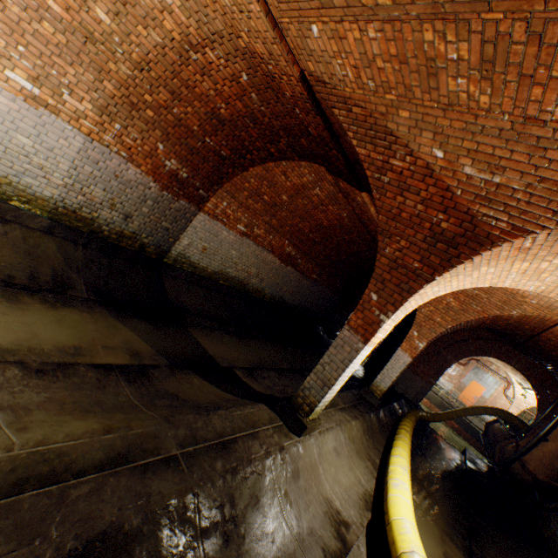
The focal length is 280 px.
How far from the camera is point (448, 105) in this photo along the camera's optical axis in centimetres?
276

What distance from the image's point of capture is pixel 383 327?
170 inches

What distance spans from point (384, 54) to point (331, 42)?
0.65 m

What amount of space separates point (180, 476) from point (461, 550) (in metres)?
6.35

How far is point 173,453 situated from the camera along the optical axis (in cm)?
277

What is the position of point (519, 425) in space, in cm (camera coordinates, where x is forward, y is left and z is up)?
(1167, -1005, -611)

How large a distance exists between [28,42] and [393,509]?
8.34m

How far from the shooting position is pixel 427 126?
3.11 metres

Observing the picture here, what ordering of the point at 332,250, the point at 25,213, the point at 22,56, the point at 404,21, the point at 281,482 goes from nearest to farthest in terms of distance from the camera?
1. the point at 404,21
2. the point at 281,482
3. the point at 22,56
4. the point at 25,213
5. the point at 332,250

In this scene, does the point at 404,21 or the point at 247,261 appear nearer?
the point at 404,21

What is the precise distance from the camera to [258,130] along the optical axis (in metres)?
5.79

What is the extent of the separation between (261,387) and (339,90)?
5.24 metres

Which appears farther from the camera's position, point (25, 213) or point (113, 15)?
point (25, 213)

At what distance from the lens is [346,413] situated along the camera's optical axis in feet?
21.4

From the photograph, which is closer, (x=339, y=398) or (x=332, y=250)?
(x=339, y=398)

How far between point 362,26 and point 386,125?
3.80 feet

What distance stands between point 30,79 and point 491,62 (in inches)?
225

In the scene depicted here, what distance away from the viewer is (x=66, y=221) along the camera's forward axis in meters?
5.30

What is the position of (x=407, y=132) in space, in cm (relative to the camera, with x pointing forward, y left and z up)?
(334, -154, 176)

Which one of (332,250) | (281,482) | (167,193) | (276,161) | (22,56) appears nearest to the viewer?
(281,482)

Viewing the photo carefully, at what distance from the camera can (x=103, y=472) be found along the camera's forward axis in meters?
2.23

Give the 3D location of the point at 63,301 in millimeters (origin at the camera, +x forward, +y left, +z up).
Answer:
(4512, 3490, -360)

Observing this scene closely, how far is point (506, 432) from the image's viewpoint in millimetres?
9695
